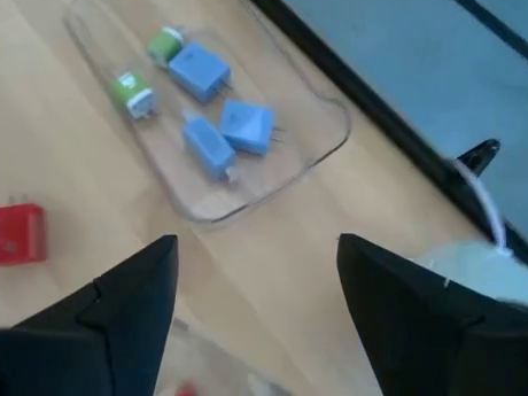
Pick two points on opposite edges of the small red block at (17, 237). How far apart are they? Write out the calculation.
Actual size ≈ 5.7 cm
Edge pixels: (17, 204), (17, 263)
Size in the image = 263 - 204 = 59 px
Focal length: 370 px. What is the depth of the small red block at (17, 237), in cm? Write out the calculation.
Distance from the camera = focal length × actual size / size in the image = 370 × 5.7 / 59 = 35.7 cm
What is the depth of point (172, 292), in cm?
9.7
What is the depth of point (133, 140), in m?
0.419
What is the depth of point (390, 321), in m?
0.078
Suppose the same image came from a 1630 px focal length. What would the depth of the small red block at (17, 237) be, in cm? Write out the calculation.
Distance from the camera = focal length × actual size / size in the image = 1630 × 5.7 / 59 = 157.5 cm
